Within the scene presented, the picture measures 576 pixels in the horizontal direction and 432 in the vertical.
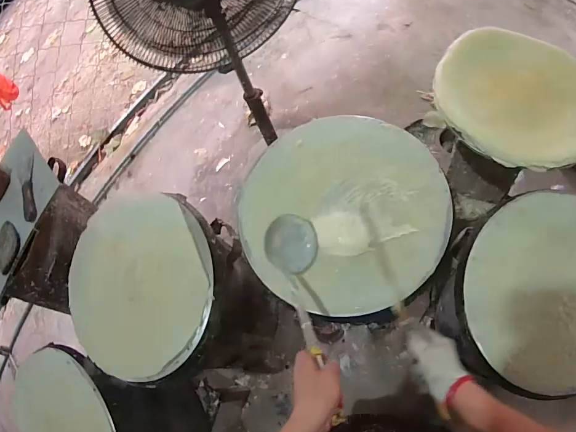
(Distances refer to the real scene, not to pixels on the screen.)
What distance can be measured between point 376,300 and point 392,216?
0.505ft

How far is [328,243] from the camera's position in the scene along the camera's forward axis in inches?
25.56

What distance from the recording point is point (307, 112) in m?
1.808

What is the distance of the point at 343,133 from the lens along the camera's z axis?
744mm

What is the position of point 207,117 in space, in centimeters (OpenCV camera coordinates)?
(-43.7, -49.9, 191.3)

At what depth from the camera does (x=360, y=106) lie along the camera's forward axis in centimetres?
177.0

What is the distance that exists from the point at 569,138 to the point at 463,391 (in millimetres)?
524

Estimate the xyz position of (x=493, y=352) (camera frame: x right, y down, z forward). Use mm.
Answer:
(330, 239, 538)

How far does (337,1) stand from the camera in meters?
1.990

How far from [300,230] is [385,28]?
1679 millimetres

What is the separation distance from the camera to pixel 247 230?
0.709 meters

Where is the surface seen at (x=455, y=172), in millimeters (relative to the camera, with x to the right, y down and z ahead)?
(441, -116, 929)

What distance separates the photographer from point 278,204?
27.54 inches

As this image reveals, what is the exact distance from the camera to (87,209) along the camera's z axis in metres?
0.985

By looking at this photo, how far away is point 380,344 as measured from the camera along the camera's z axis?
1299 mm
